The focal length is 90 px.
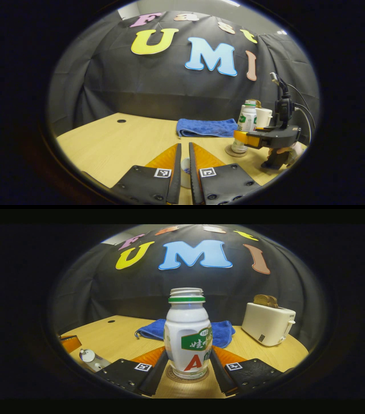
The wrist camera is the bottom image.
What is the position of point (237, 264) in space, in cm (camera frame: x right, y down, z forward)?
(26.8, -30.2, 25.6)

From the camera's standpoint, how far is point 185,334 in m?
0.088

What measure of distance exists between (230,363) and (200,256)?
17.65 inches

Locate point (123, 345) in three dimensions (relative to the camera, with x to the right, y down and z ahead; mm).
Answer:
(-200, 104, 221)

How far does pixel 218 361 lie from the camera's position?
8.7cm

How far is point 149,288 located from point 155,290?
1.49 inches

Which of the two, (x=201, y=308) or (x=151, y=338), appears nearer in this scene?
(x=201, y=308)

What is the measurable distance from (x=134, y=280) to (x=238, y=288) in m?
0.591

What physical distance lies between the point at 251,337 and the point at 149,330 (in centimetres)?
41.4

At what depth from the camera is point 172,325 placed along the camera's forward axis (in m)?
0.093

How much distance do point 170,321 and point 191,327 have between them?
0.086ft

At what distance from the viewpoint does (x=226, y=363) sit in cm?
7.8

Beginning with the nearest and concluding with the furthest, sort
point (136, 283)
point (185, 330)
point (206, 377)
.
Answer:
point (185, 330) < point (206, 377) < point (136, 283)

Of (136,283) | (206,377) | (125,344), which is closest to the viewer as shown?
(206,377)

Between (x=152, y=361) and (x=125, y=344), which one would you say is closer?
(x=152, y=361)

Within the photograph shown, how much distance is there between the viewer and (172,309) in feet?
0.325

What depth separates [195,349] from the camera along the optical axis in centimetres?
9.3

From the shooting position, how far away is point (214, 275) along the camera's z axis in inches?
12.72

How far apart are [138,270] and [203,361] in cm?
58.4

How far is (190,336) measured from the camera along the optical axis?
88mm

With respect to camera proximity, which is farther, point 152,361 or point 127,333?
point 127,333

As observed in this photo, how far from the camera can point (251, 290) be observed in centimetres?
29.3

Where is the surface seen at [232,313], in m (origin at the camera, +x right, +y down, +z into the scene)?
(0.247, -0.030, 0.374)
